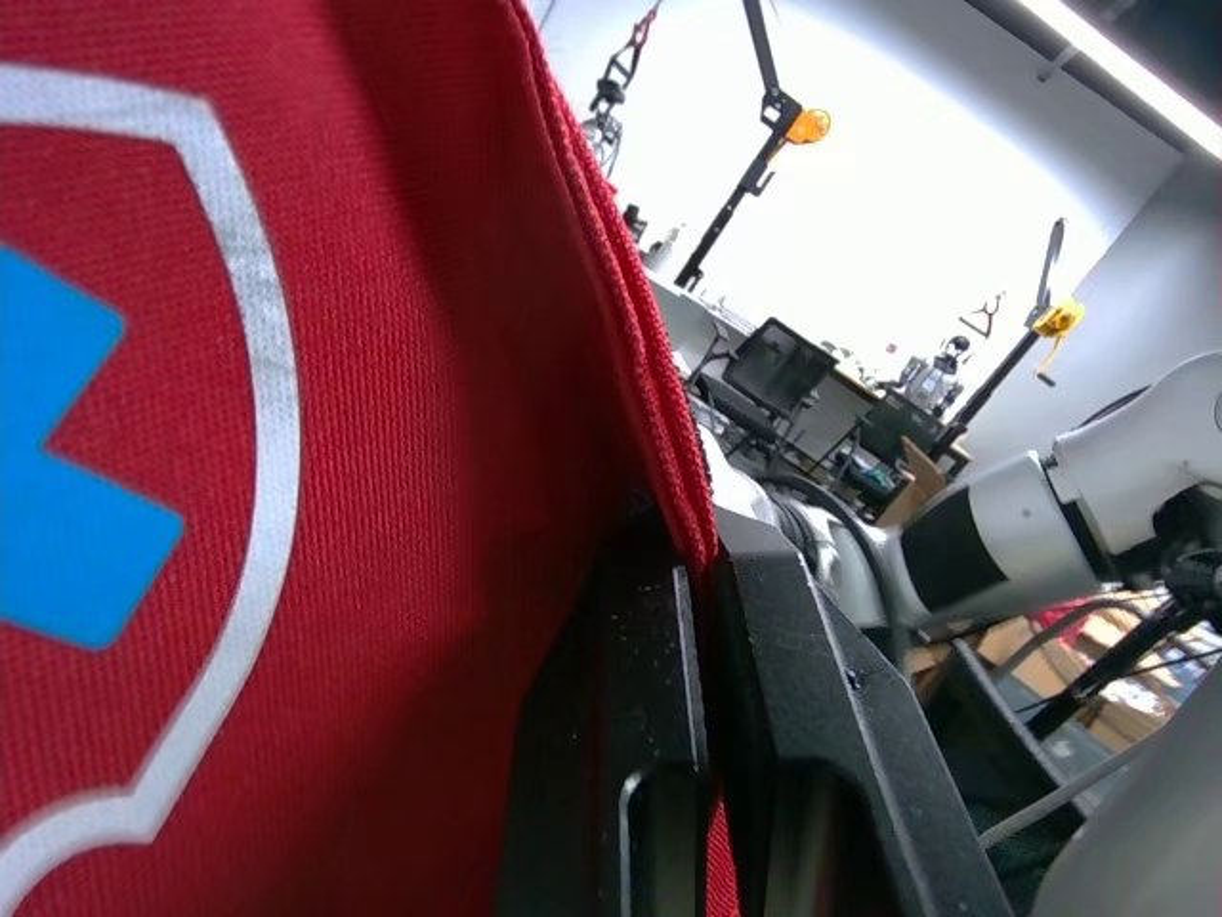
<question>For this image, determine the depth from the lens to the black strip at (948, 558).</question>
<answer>328mm</answer>
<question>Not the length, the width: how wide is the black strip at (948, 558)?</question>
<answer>34mm</answer>
